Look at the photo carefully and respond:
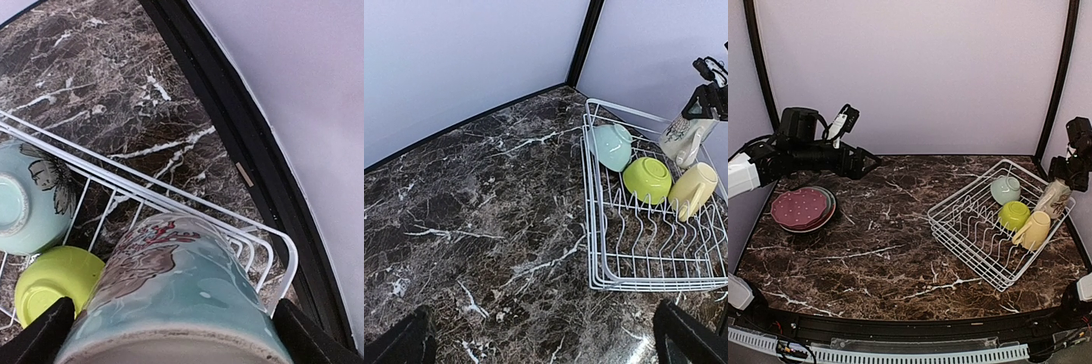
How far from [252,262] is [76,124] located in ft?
0.803

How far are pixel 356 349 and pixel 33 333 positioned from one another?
44.0 cm

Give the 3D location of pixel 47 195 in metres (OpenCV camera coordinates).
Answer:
(-0.115, 0.011, 0.208)

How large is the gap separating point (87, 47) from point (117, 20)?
0.052 meters

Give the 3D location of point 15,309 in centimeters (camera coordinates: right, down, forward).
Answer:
(-20.3, 15.7, 25.7)

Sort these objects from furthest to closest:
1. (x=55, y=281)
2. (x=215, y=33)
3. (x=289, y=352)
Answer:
(x=215, y=33), (x=55, y=281), (x=289, y=352)

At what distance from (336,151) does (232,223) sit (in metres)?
0.125

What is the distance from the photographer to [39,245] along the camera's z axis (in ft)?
0.710

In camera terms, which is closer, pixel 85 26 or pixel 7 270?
pixel 7 270

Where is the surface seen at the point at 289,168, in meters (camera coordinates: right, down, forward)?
(0.131, -0.016, 0.307)

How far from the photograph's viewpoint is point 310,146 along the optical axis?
253 mm

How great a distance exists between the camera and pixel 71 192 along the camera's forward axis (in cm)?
24.6

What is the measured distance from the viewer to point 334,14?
0.135 meters

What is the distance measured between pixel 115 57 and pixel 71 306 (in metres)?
0.278

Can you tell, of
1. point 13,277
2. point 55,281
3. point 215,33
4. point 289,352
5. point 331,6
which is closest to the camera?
point 289,352

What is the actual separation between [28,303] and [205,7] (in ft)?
1.290

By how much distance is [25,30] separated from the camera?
0.292m

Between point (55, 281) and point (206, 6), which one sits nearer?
point (55, 281)

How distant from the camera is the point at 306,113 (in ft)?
0.761

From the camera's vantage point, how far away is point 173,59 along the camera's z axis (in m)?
0.284

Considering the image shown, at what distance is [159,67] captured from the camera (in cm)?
28.4

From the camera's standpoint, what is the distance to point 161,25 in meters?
0.297

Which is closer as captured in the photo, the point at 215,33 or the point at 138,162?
the point at 138,162
